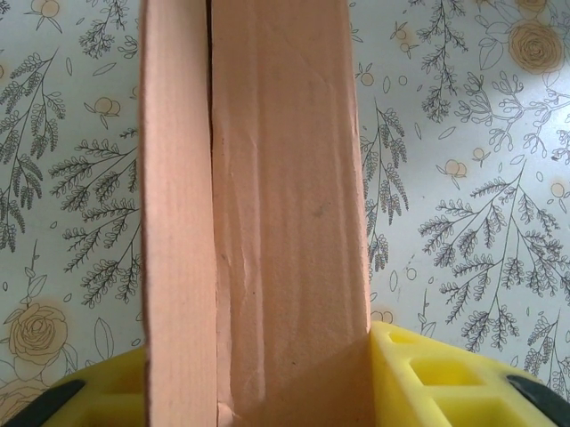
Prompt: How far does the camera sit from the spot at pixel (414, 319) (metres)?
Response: Maybe 0.189 metres.

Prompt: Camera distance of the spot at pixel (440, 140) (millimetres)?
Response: I'd estimate 209 millimetres.

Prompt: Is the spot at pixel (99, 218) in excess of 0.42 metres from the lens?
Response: No.

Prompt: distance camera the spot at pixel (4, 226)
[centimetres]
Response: Close to 17.3 centimetres.

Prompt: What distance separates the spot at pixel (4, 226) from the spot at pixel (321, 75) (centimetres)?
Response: About 17.8 centimetres.

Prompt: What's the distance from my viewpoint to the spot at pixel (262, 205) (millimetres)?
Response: The spot at pixel (262, 205) sits about 82 millimetres away.

